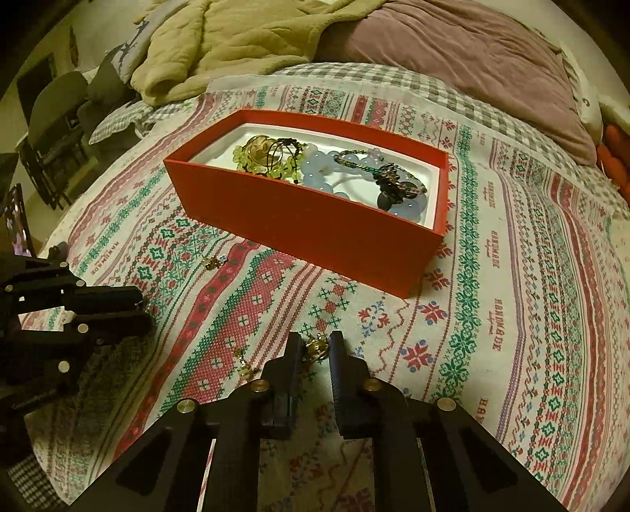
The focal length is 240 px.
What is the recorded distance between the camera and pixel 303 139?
0.168m

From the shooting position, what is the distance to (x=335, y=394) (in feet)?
0.264

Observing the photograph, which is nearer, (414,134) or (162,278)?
(162,278)

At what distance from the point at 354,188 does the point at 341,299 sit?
0.218ft

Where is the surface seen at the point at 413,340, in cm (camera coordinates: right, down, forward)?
(5.3, 3.5, 12.1)

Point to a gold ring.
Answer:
[317, 350]

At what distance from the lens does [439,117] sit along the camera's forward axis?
0.240m

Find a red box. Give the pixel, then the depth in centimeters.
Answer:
[307, 220], 12.2 centimeters

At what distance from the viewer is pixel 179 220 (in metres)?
0.173

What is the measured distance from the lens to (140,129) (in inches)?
17.78

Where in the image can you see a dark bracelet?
(393, 181)

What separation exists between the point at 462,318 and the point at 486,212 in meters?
0.118

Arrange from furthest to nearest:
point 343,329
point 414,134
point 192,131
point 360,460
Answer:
point 192,131
point 414,134
point 343,329
point 360,460

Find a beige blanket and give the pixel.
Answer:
(236, 35)

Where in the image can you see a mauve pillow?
(452, 51)

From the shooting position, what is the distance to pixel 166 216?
17.5 cm

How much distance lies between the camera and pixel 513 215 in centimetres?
17.0

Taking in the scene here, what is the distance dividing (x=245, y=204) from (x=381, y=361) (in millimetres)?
115

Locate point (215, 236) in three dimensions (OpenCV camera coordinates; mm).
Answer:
(-72, -30, 164)

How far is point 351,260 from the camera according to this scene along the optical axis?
131mm

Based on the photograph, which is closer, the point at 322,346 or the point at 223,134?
the point at 322,346

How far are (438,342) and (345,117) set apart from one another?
302 mm
